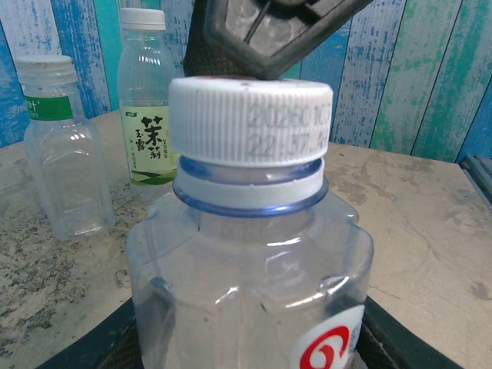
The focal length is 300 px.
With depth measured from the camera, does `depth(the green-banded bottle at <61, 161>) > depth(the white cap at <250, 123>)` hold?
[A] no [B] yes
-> B
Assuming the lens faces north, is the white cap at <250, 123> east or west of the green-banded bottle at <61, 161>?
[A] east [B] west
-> A
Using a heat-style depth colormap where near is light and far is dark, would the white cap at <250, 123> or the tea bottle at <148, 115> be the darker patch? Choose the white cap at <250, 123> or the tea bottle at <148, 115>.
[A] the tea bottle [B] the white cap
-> A
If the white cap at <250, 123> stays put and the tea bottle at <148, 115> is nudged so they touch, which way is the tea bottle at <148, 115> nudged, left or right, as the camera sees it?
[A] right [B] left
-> A
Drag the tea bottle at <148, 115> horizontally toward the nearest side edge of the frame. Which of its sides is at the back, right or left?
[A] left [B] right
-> B
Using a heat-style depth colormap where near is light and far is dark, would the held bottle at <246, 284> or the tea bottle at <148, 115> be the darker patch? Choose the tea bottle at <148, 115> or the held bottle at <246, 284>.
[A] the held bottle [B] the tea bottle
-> B
